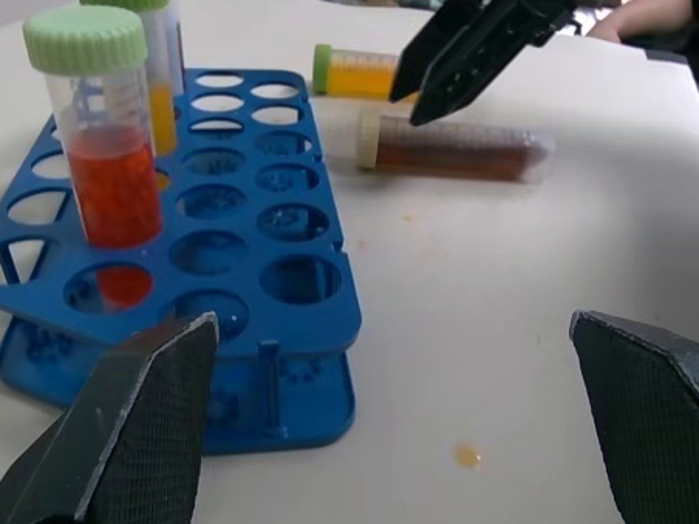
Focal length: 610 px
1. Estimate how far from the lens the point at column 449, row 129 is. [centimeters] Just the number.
36.5
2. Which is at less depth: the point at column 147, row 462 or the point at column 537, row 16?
point at column 147, row 462
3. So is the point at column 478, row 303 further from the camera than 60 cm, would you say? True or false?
False
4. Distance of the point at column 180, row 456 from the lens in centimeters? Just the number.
8.2
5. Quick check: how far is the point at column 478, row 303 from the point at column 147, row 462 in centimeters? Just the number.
21.6
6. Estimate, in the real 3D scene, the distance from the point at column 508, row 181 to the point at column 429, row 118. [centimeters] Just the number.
6.9
